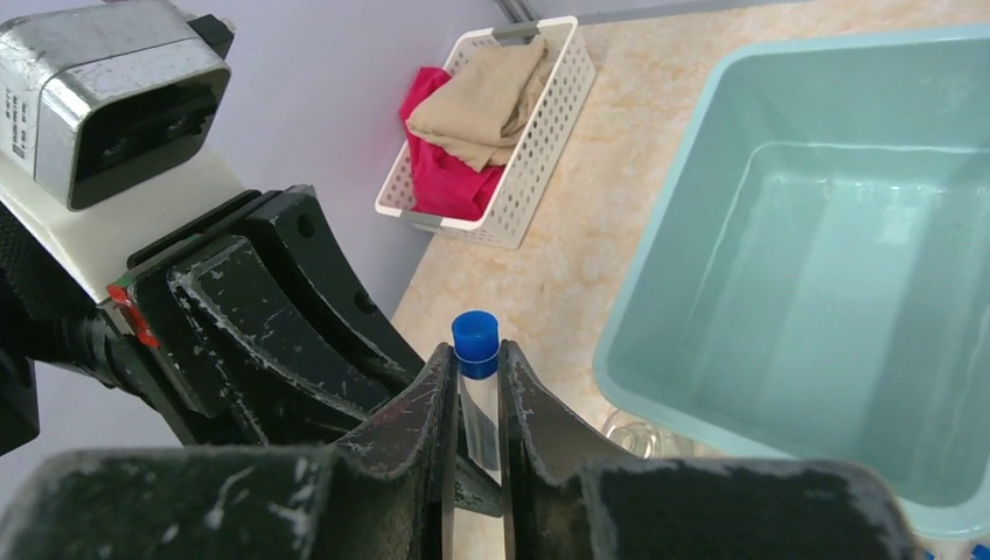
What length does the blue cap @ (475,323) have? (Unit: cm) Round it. 2 cm
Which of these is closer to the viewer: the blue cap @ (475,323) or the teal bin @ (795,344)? The blue cap
